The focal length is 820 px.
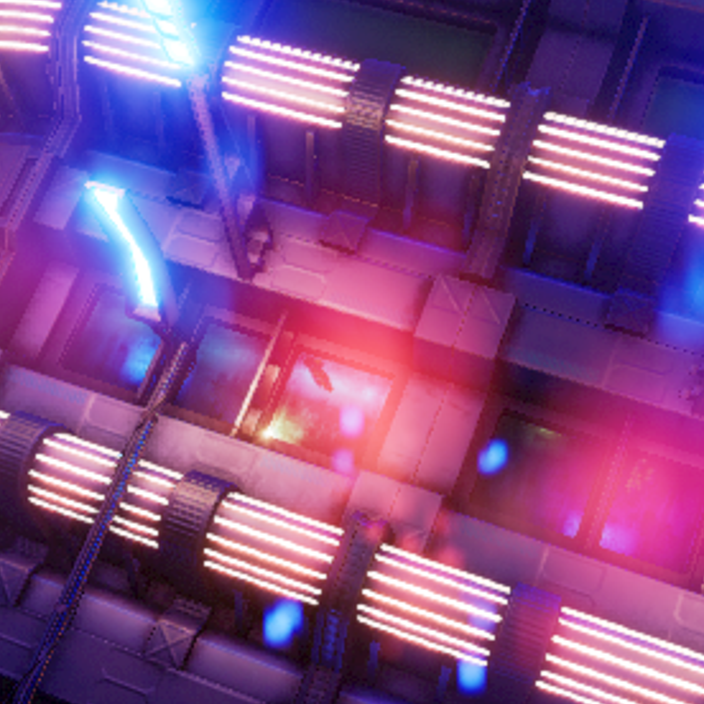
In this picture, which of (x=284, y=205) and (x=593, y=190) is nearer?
(x=593, y=190)

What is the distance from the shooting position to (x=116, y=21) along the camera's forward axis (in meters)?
9.86

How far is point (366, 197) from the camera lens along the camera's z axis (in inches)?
376

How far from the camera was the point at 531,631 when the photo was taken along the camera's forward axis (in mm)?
6365

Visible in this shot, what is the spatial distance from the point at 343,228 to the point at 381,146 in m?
0.90

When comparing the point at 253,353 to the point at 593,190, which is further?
the point at 253,353

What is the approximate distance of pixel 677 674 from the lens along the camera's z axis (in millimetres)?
6142

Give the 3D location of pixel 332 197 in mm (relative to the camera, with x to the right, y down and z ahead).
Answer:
(-181, -1620, 9791)

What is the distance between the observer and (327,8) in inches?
461

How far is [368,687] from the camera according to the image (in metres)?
7.35

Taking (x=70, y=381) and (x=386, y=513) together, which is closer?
(x=386, y=513)

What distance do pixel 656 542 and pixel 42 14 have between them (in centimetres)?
874

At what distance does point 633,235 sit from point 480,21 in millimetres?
3968

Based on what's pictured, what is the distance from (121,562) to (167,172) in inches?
176

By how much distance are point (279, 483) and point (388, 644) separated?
204 centimetres

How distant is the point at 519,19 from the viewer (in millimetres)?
10465

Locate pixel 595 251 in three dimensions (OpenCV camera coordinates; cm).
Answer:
(251, -96, 862)

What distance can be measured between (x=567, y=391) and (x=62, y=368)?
5.71 metres

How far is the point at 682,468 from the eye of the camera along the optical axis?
835cm

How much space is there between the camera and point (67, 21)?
9940mm

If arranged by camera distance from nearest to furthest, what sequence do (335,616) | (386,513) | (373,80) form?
(335,616)
(386,513)
(373,80)

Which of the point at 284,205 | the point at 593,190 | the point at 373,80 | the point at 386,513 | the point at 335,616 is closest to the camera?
the point at 335,616

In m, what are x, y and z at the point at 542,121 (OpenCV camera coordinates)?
(1.90, -2.17, 8.62)
